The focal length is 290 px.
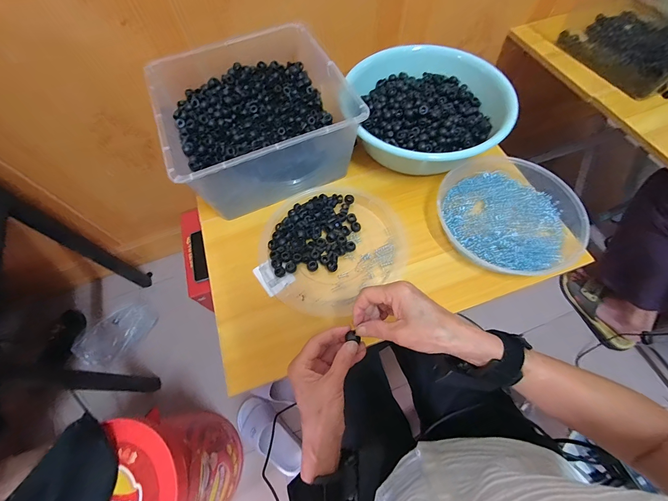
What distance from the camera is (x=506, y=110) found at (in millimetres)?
511

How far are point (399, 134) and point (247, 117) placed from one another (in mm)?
289

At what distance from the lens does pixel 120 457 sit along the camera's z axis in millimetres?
496

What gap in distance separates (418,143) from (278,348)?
400mm

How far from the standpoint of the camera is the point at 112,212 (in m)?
0.796

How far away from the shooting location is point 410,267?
1.518ft

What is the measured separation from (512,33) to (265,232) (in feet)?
2.651

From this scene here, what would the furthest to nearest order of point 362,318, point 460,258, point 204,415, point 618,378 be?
point 618,378
point 204,415
point 460,258
point 362,318

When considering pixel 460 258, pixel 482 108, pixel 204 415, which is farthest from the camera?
pixel 204 415

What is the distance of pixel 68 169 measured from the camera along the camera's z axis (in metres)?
0.649

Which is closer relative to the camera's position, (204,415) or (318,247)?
(318,247)

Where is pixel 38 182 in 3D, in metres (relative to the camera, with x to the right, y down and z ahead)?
(-0.667, -0.153, 0.654)

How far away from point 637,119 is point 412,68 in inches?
20.36

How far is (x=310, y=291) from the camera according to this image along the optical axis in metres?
0.455

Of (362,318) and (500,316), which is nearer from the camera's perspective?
(362,318)

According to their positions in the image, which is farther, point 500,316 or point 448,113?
point 500,316

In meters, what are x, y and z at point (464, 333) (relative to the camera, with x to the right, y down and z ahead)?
(0.127, 0.081, 0.282)

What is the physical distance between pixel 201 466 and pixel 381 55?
87.6cm

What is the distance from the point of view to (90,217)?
78.4cm

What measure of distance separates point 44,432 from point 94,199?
2.074 feet

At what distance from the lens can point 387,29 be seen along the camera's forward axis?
643 millimetres

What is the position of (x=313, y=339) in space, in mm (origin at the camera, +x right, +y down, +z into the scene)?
(-24, 103, 334)

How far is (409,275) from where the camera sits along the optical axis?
1.496ft
